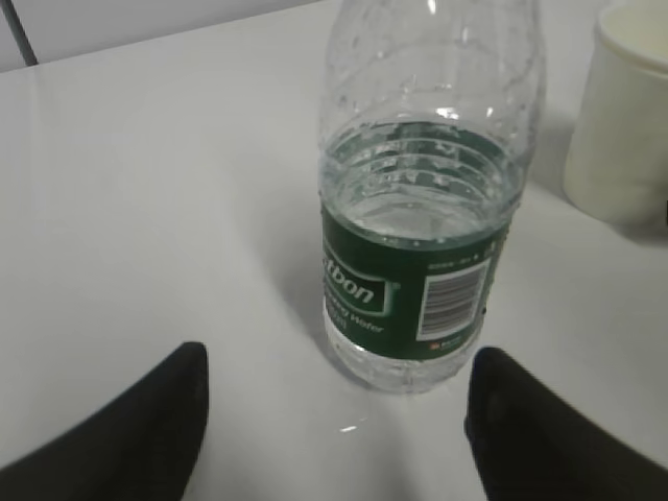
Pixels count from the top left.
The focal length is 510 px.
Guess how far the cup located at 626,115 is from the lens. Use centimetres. Around 21.3 cm.
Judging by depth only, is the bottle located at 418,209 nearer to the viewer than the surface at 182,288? yes
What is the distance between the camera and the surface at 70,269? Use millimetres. The surface at 70,269 sits about 236 mm away.
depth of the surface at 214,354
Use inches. Estimated at 7.9 in.
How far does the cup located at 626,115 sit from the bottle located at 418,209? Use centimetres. ~14.0 cm
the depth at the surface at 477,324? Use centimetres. Approximately 16.7 cm.
